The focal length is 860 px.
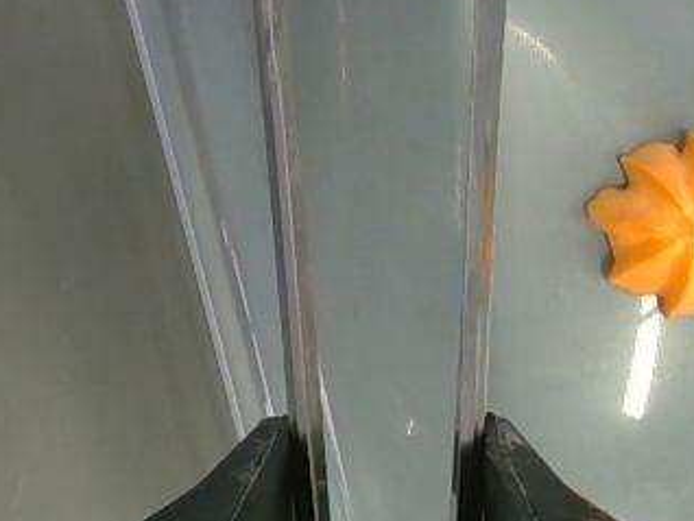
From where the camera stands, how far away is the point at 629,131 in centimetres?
19.6

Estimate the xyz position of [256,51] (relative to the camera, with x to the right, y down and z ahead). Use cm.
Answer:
(-2.1, -4.8, 20.1)

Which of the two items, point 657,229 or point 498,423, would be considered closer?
point 498,423

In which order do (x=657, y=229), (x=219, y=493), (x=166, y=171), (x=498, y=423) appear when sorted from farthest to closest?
(x=166, y=171)
(x=657, y=229)
(x=498, y=423)
(x=219, y=493)

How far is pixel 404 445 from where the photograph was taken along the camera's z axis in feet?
0.716

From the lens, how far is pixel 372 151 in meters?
0.203

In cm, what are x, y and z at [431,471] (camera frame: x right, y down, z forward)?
(2.2, 5.5, 21.9)

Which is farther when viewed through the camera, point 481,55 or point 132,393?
point 132,393

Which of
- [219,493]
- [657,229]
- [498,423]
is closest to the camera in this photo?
[219,493]

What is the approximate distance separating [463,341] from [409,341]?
0.014 metres

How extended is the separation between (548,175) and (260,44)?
0.073m

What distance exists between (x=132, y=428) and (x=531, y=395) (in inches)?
4.11

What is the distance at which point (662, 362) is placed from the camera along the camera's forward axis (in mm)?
207

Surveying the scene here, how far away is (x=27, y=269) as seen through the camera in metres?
0.218

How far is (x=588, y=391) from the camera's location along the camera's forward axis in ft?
0.690

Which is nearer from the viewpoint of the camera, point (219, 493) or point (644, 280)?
point (219, 493)

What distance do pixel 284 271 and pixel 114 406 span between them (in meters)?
0.059

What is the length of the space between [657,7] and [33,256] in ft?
0.523

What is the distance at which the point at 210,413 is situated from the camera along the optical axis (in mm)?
221

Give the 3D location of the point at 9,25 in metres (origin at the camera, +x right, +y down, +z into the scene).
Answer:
(-0.078, -0.054, 0.205)

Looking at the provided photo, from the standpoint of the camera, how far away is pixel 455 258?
0.677ft

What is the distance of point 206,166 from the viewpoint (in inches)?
8.15
